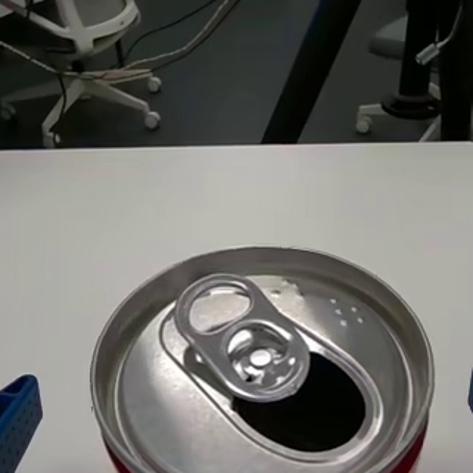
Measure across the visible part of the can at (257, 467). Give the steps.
Real span ≈ 4.2 cm
Edges: (115, 467), (416, 467)
Apparent span = 416 - 115 = 301 px
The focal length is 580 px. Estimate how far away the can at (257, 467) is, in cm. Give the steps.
Depth = focal length × real span / apparent span = 580 × 4.2 / 301 = 8.1 cm
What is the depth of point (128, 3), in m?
2.383
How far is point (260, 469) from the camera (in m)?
0.076
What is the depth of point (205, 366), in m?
0.091
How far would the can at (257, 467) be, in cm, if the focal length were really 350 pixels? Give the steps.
Depth = focal length × real span / apparent span = 350 × 4.2 / 301 = 4.9 cm
